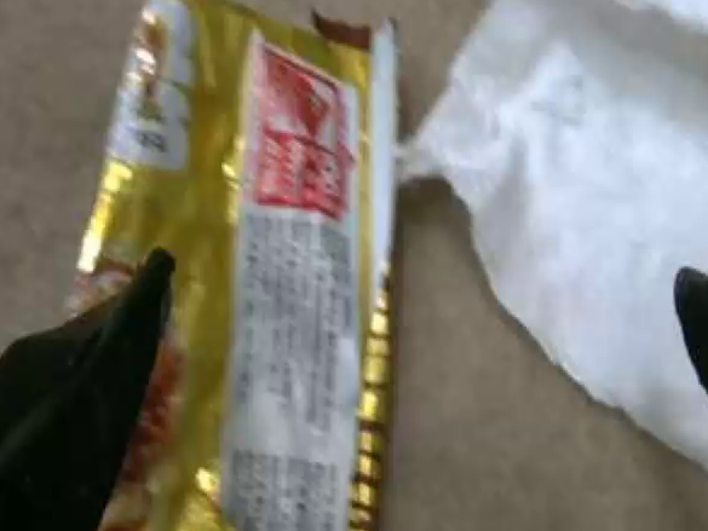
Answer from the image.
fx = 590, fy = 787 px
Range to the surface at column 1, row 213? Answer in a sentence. The camera sees the surface at column 1, row 213 at a depth of 0.177 metres.
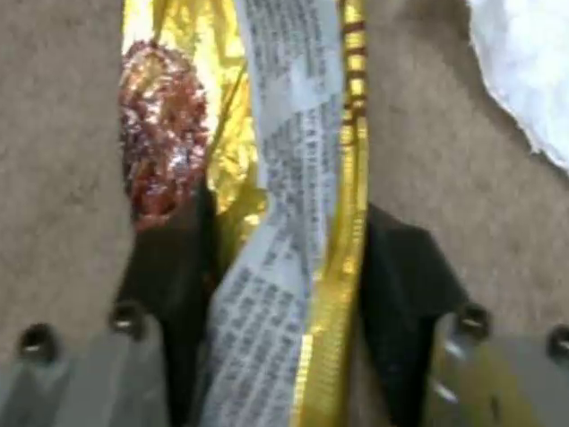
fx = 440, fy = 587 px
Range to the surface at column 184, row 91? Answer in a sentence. The camera sees the surface at column 184, row 91 at a depth of 0.133 metres.
